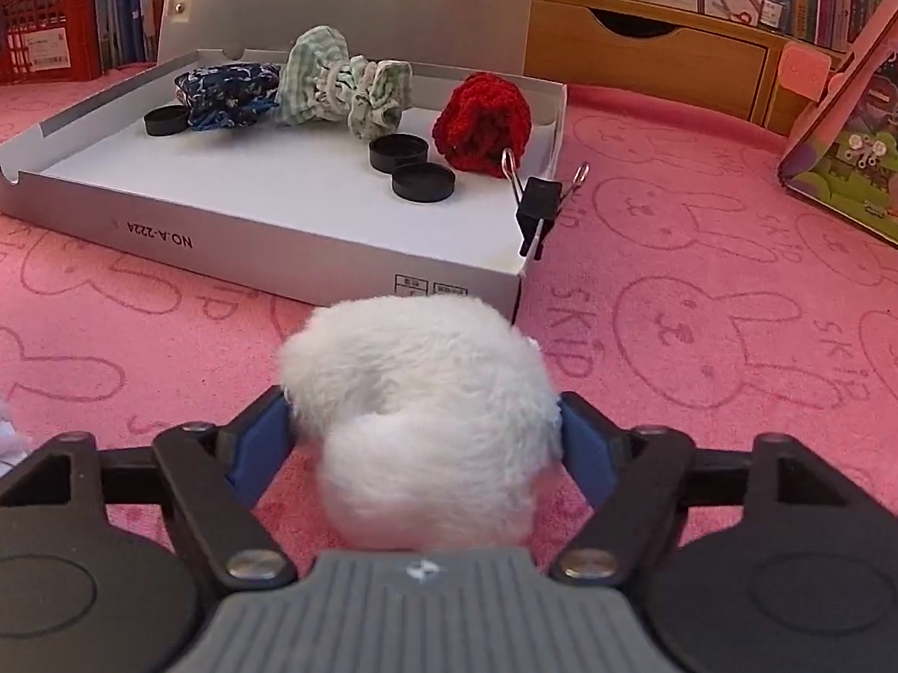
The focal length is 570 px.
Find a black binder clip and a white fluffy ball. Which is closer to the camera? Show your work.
Black binder clip: at (539, 205), depth ≈ 22.9 cm
White fluffy ball: at (424, 381), depth ≈ 12.5 cm
Comparison: 12.5 < 22.9
Closer to the camera: white fluffy ball
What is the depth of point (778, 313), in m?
0.236
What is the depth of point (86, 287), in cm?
22.4
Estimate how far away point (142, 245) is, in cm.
23.6
